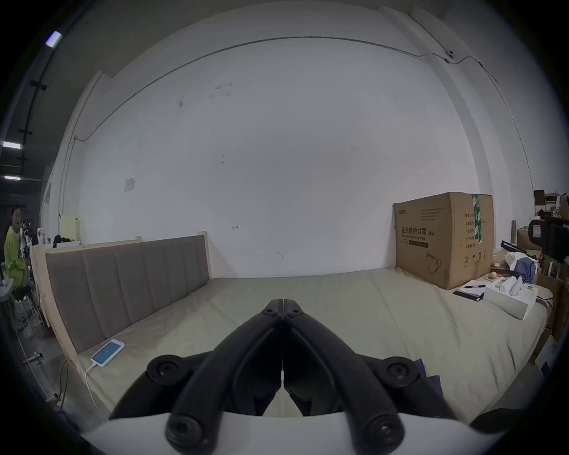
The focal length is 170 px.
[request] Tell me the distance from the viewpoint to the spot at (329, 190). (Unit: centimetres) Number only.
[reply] 120.2
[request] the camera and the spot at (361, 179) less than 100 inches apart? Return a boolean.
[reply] true
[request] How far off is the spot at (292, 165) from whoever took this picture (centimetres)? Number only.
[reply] 122.0
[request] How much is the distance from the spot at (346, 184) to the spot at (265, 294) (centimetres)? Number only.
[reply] 94.7
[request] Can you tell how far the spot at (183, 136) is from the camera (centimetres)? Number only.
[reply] 128.9
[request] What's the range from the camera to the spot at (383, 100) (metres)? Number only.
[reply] 1.130
